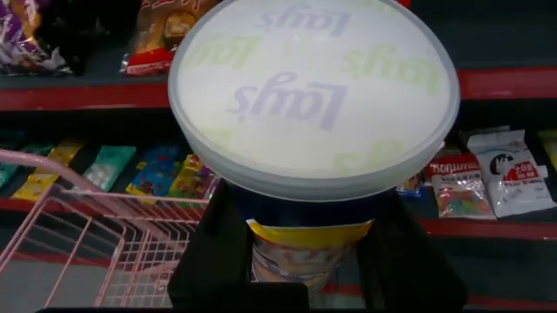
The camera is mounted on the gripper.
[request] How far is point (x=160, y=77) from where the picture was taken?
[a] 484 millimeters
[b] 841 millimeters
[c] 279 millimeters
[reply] [a] 484 millimeters
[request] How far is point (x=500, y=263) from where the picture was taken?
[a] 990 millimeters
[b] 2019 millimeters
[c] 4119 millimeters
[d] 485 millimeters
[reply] [a] 990 millimeters
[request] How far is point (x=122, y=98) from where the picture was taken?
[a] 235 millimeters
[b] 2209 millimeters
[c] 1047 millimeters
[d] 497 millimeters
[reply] [d] 497 millimeters
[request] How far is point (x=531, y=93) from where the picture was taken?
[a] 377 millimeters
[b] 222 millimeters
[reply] [a] 377 millimeters
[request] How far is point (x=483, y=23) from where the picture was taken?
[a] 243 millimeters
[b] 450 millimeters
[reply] [b] 450 millimeters
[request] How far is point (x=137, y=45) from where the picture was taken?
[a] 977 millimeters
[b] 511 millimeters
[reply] [b] 511 millimeters
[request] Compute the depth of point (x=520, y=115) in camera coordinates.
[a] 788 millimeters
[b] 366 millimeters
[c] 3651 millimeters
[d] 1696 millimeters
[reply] [a] 788 millimeters
